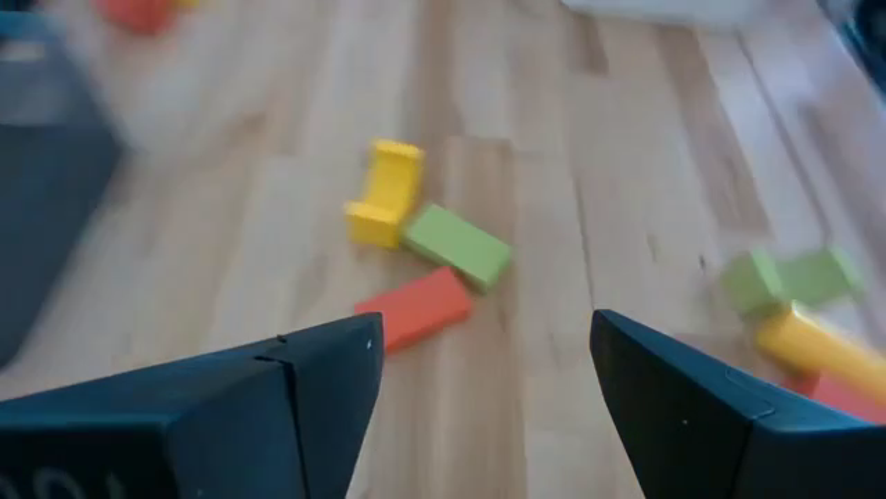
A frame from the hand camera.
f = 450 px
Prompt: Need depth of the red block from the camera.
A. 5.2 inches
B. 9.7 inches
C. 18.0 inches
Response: B. 9.7 inches

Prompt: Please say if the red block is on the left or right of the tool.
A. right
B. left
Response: B. left

